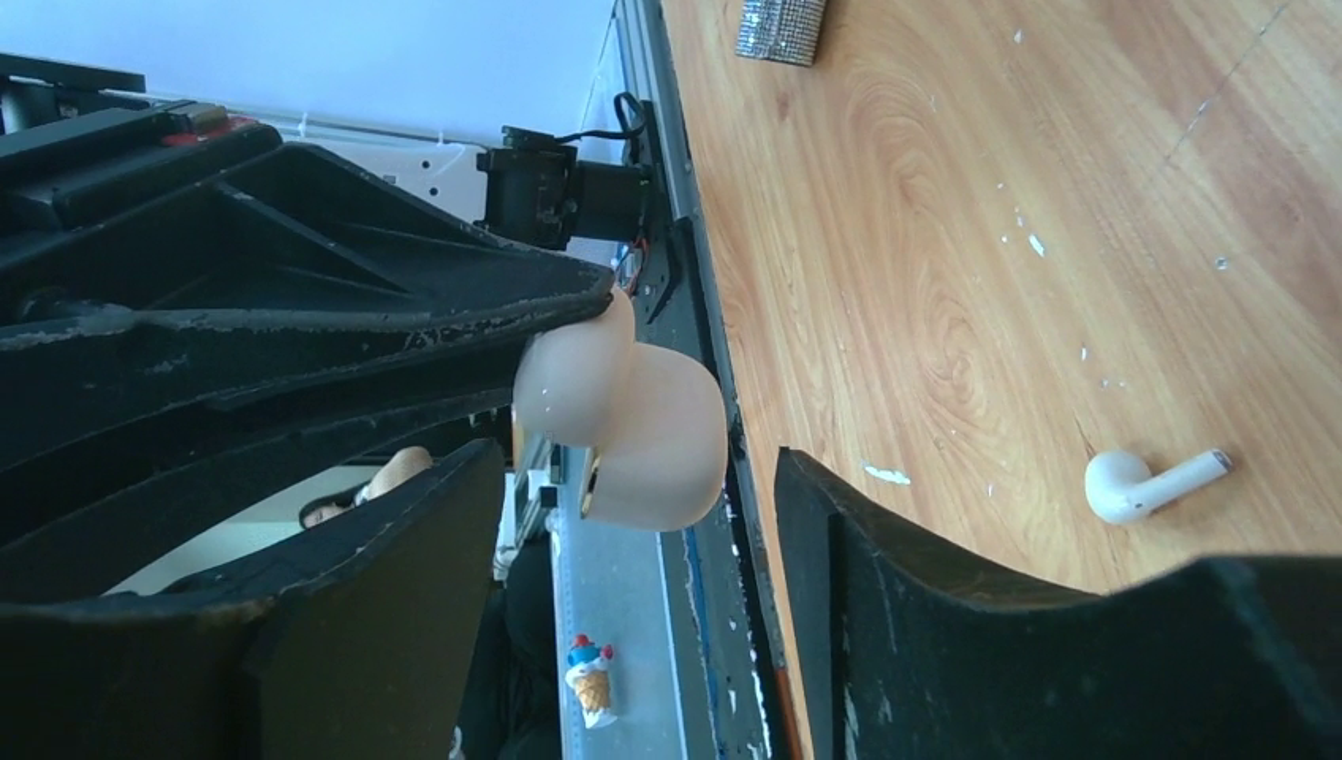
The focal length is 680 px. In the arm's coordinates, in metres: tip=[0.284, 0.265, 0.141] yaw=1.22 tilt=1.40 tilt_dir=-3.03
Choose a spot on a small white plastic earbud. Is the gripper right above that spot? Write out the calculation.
Small white plastic earbud: pixel (1125, 494)
Spot straight below the gripper: (637, 458)
Offset right in the image ≈ 0.025 m
Offset up in the image ≈ -0.008 m
Image right, in the arm's axes = (cos(yaw), sin(yaw)) = (cos(1.22), sin(1.22)) = (0.344, 0.939)
Image up, in the arm's axes = (-sin(yaw), cos(yaw)) = (-0.939, 0.344)
Move = offset right × image right + offset up × image up = 0.025 × (0.344, 0.939) + (-0.008) × (-0.939, 0.344) = (0.016, 0.021) m
Goal = tip + move = (0.284, 0.265) + (0.016, 0.021) = (0.300, 0.286) m
Distance to move = √(0.016² + 0.021²) = 0.026 m
Lined up (within 0.02 m)? 0.026 ≥ 0.02, so no
